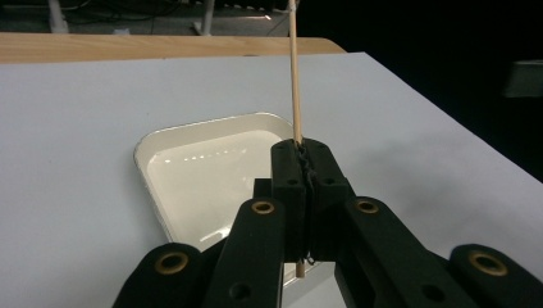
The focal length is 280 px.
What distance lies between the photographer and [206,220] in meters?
0.201

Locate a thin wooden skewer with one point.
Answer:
[295,77]

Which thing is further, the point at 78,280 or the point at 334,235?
the point at 78,280

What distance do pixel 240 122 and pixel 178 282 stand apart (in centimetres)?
22.5

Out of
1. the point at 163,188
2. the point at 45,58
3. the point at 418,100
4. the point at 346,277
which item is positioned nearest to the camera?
the point at 346,277

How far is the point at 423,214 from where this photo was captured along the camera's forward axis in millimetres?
276

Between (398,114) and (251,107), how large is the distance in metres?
0.232

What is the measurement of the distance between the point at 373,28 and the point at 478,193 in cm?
77.7

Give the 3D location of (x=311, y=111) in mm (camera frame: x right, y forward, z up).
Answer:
(50, 348, 54)

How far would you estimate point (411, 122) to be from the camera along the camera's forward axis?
0.406 m

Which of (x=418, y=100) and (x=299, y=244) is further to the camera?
(x=418, y=100)

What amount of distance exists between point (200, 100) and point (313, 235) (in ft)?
0.810

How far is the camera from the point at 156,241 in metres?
0.182

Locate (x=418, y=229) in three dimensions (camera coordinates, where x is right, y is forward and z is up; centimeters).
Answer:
(13.8, 26.1, -7.0)

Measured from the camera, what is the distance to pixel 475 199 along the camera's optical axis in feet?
1.055

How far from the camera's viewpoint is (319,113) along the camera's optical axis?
349 millimetres

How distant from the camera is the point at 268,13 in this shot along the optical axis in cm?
235.1

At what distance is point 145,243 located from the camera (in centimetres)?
17.9
